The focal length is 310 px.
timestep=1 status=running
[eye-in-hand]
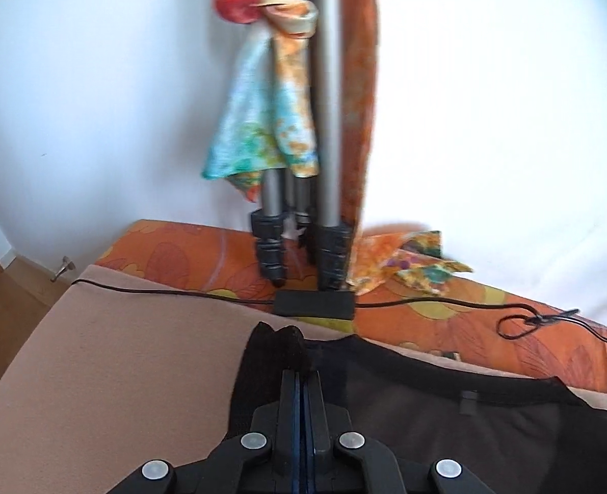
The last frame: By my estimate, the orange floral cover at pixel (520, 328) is 223 mm from the camera.
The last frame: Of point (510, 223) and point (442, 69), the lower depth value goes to point (442, 69).
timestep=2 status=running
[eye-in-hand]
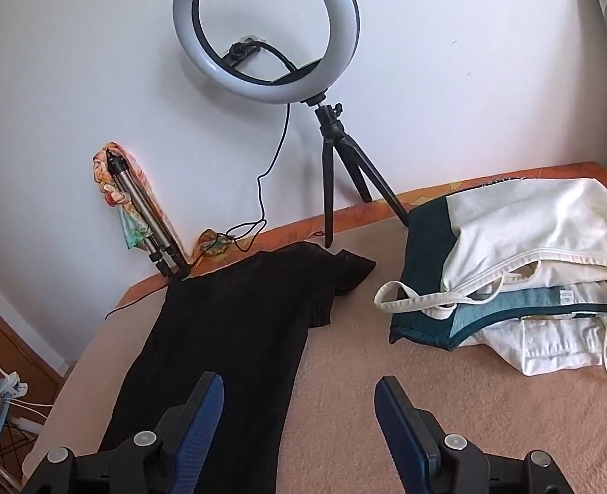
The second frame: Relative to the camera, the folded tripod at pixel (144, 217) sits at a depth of 600 mm.
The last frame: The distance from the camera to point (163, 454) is 61 mm.
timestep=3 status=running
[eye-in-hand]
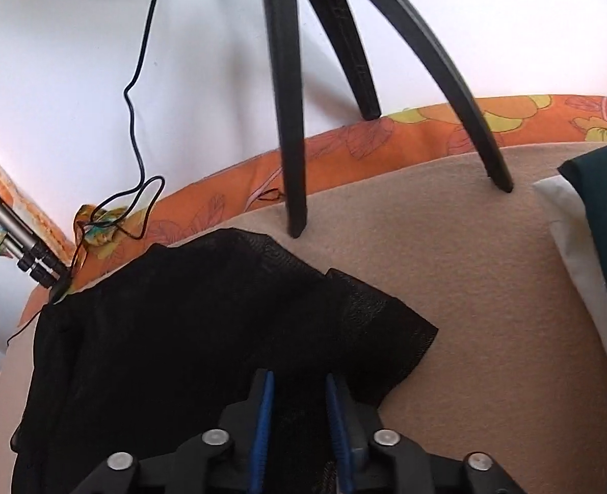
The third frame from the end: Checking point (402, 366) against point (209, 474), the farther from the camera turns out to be point (402, 366).
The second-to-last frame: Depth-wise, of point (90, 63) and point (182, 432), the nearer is point (182, 432).
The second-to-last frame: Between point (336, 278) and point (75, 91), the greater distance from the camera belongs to point (75, 91).
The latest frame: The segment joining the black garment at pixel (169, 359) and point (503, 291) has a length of 173 mm.
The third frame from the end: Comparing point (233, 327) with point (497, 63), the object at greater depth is point (233, 327).
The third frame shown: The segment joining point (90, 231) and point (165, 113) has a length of 191 mm.
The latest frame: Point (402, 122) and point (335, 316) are 178 mm apart.
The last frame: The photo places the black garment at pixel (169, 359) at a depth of 156 mm.
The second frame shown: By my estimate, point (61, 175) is 628 mm from the camera.
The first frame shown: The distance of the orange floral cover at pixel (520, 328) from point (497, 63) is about 215 mm.
